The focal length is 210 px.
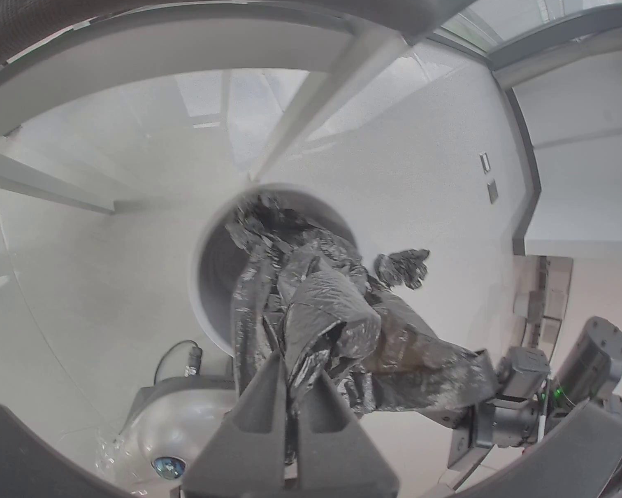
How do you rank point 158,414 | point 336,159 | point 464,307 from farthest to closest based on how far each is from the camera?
point 464,307
point 336,159
point 158,414

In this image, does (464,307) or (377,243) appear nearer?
(377,243)

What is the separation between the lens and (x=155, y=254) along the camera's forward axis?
0.37 metres

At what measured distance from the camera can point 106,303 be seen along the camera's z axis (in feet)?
1.07

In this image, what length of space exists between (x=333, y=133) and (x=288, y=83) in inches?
7.26

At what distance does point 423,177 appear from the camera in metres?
0.70

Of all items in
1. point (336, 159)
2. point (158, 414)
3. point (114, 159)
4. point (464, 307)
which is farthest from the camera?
point (464, 307)

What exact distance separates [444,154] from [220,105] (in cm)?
84.3

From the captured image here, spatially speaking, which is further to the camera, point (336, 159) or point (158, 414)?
point (336, 159)

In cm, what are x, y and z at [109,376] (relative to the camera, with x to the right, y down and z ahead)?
(-46.3, 31.4, 32.4)

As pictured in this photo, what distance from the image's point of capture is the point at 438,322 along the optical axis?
31.21 inches

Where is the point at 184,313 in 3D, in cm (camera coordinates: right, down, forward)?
(-27.2, 14.5, 40.5)

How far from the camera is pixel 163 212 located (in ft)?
1.23

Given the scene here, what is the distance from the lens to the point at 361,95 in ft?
1.89

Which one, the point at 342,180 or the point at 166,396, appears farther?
the point at 342,180

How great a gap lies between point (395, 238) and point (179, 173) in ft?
2.01

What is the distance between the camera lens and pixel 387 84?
62.3 cm

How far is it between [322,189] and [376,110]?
35.0 centimetres

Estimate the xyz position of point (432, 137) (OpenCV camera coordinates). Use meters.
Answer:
(0.489, -0.431, 0.729)

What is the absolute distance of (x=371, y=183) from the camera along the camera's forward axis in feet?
1.95

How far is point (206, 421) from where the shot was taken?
208 millimetres

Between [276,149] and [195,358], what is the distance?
0.38m

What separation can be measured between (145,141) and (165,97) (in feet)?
0.39
